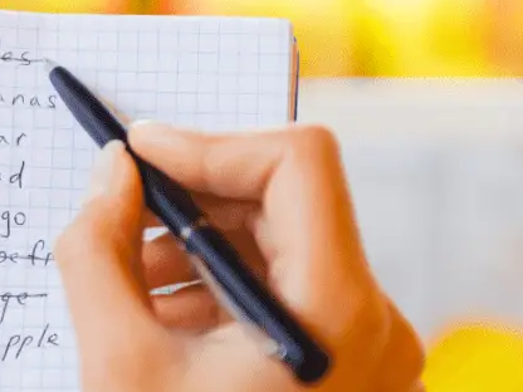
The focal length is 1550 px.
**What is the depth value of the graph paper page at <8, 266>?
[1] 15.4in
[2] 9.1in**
1

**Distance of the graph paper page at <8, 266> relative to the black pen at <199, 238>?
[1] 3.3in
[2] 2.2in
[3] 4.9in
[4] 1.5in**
2

